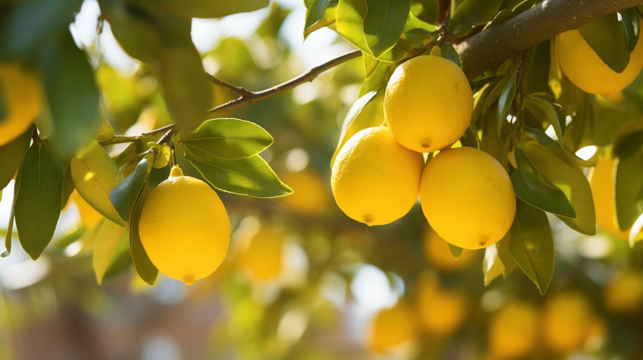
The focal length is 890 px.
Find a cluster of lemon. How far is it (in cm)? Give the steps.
Position in the image: (402, 167)
Opposite edges: (386, 88), (479, 248)
Span in the image = √((479 − 386)² + (248 − 88)²) = 185 px
Actual span ≈ 12.7 cm
Depth = focal length × actual span / span in the image = 890 × 12.7 / 185 = 61.1 cm
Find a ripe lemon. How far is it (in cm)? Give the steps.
Position in the image: (184, 227)
Opposite edges: (172, 167), (193, 283)
Span in the image = √((193 − 172)² + (283 − 167)²) = 118 px
Actual span ≈ 8.2 cm
Depth = focal length × actual span / span in the image = 890 × 8.2 / 118 = 61.8 cm
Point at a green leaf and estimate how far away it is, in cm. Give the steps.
Position in the image: (71, 95)
Opposite edges: (65, 35), (75, 150)
Span in the image = √((75 − 65)² + (150 − 35)²) = 115 px
Actual span ≈ 6.4 cm
Depth = focal length × actual span / span in the image = 890 × 6.4 / 115 = 49.5 cm
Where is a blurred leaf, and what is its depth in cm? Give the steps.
Position in the image: (39, 198)
Opposite edges: (32, 258), (43, 143)
Span in the image = √((43 − 32)² + (258 − 143)²) = 116 px
Actual span ≈ 8.2 cm
Depth = focal length × actual span / span in the image = 890 × 8.2 / 116 = 62.9 cm
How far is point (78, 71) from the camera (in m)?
0.498
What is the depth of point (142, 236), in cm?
62.3
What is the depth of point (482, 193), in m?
0.602
